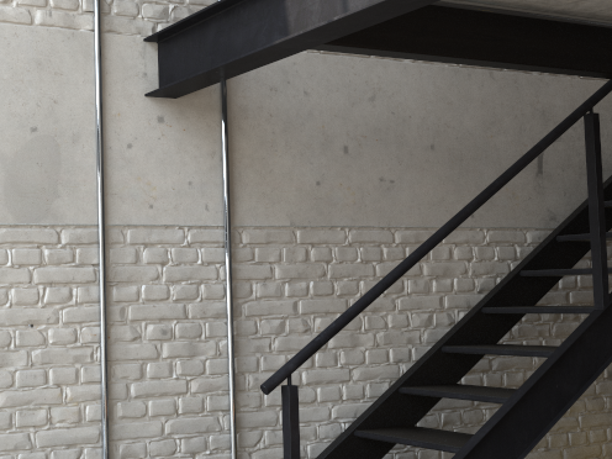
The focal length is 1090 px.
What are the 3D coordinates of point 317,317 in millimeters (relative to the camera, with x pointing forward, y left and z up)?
(4843, -48, -388)

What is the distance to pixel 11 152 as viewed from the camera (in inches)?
161

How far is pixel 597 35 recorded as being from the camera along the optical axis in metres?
4.41

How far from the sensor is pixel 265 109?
475 cm

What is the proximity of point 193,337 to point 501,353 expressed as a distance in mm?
1273

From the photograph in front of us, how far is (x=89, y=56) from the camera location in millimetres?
4300

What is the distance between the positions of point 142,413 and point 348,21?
1.87m

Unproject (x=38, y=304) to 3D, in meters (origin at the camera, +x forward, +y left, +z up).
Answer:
(4.13, 1.03, -0.29)

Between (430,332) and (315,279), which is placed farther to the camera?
(430,332)

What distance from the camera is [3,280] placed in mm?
4052

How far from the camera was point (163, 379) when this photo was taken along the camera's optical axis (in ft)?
14.4

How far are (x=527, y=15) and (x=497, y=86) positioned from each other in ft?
4.63

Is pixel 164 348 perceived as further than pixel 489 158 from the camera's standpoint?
No

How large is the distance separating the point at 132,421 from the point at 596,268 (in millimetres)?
1948

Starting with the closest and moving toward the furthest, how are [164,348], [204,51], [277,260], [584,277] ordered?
[204,51]
[164,348]
[277,260]
[584,277]

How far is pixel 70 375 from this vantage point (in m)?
4.18

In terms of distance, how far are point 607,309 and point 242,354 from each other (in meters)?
1.48

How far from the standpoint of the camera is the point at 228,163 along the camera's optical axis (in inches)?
181

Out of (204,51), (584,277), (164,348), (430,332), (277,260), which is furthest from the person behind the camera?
(584,277)

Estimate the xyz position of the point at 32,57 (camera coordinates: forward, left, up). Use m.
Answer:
(4.17, 1.06, 0.67)

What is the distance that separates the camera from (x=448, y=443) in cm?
420

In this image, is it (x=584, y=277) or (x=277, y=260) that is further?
(x=584, y=277)

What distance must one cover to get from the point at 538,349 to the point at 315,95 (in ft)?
4.77
